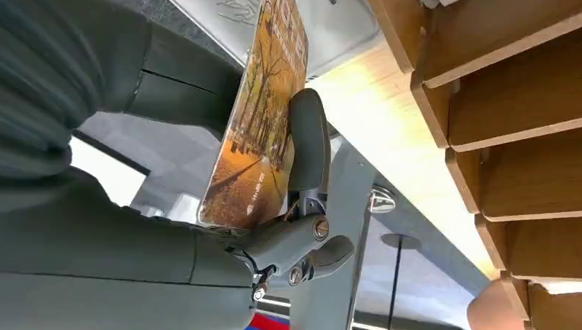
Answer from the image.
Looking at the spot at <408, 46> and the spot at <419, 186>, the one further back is the spot at <419, 186>.
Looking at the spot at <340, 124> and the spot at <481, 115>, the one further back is the spot at <340, 124>.
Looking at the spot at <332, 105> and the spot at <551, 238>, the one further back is the spot at <332, 105>.
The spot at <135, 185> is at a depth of 259 centimeters.
